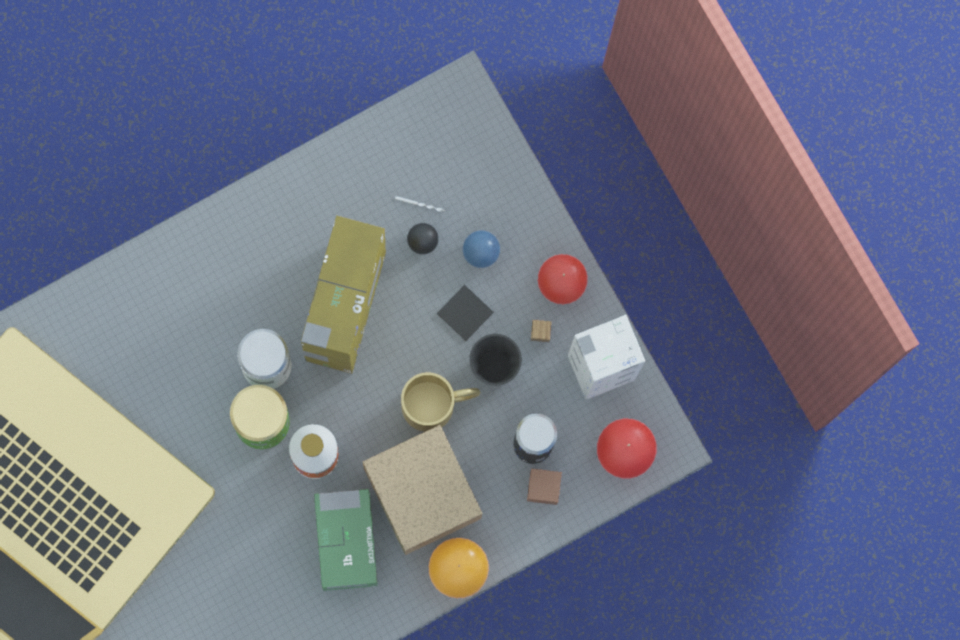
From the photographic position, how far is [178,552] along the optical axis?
429.5 centimetres

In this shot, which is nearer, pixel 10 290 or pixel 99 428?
pixel 99 428

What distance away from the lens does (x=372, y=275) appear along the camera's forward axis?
417.7cm

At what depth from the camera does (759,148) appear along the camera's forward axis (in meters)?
4.305

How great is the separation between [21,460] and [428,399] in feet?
1.795

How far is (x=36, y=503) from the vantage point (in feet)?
14.065

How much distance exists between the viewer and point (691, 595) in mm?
4993

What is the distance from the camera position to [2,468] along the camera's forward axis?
4294mm

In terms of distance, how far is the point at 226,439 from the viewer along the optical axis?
4.318 metres

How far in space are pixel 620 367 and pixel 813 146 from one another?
42.10 inches

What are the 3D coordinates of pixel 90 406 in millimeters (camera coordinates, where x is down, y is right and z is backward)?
(115, -519, -4308)

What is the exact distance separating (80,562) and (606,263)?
3.765ft

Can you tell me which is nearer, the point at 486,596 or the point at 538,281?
the point at 538,281

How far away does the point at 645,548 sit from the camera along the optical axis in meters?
5.002

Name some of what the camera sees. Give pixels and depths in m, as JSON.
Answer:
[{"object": "laptop", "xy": [78, 501], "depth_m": 4.289}, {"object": "box", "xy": [345, 540], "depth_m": 4.238}]

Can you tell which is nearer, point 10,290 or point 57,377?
point 57,377

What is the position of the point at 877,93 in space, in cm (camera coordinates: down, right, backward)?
(-35.8, 62.9, -511.4)

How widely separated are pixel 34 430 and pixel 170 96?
938 millimetres
